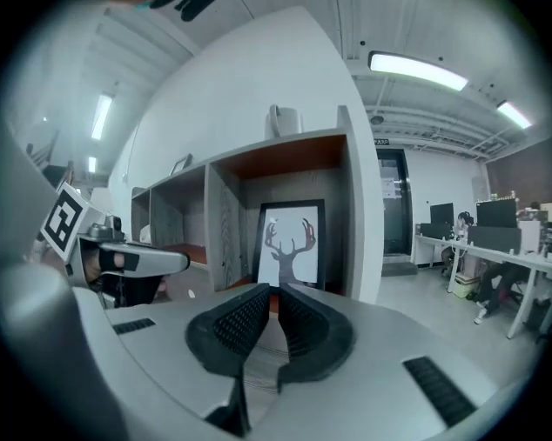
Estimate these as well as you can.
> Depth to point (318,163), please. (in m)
0.256 m
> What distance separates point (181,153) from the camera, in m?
0.497 m
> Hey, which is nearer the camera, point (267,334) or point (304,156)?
Point (304,156)
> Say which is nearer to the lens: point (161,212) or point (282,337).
Point (282,337)
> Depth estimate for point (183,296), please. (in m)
0.494 m
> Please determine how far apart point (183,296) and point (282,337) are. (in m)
0.485 m
